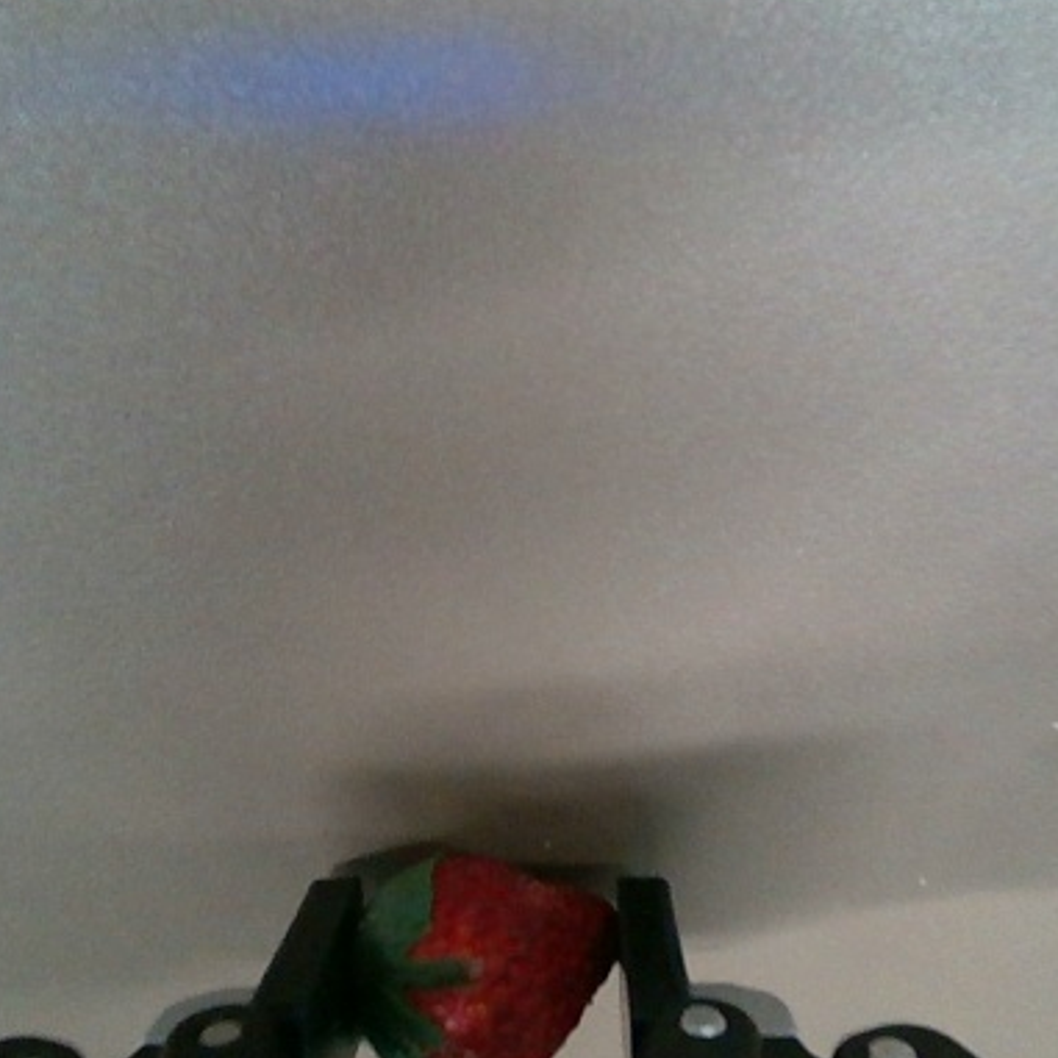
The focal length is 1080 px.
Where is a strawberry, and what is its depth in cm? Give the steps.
Pixel: (487, 959)
Endpoints: (359, 938), (582, 1016)
Span in pixels = sqrt((582 - 359)^2 + (1016 - 938)^2) = 236 px
True span: about 3.2 cm
Depth = focal length * true span / span in pixels = 1080 * 3.2 / 236 = 14.6 cm
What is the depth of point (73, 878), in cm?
15.7
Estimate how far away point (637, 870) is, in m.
0.158
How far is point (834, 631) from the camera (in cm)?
13.8
